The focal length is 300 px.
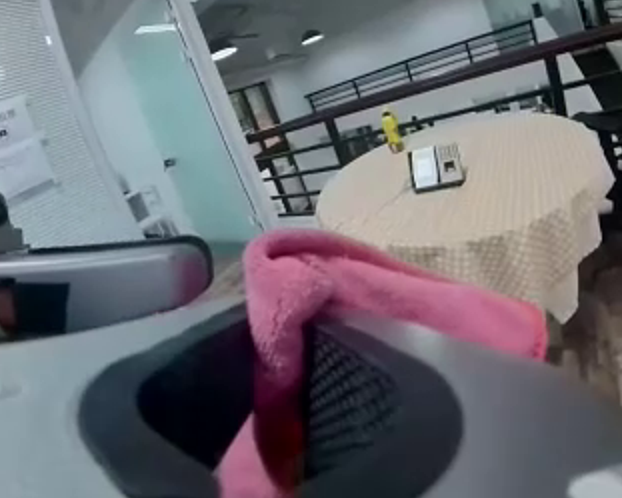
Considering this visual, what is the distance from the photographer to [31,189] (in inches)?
46.26

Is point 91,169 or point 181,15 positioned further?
point 181,15

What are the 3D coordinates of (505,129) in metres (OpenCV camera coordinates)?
(0.806, -0.435, 1.069)

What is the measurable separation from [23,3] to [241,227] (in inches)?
93.07

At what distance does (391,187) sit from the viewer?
1.075 m

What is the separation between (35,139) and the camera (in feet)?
3.748

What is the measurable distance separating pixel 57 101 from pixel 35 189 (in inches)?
20.19

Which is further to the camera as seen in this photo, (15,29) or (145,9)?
(145,9)

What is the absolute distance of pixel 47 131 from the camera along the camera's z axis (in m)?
1.183

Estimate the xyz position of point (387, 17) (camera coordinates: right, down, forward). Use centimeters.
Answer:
(203.2, -544.3, 582.3)

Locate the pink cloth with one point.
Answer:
[379, 311]

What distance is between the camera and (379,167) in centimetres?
128.6

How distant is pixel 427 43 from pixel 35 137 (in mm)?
7742

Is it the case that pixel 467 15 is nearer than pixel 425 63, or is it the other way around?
pixel 467 15

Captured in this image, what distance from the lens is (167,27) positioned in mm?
1764

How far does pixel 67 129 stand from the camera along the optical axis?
1.272 meters

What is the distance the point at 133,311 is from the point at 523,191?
2.921ft

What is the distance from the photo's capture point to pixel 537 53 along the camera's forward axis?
1.134 m
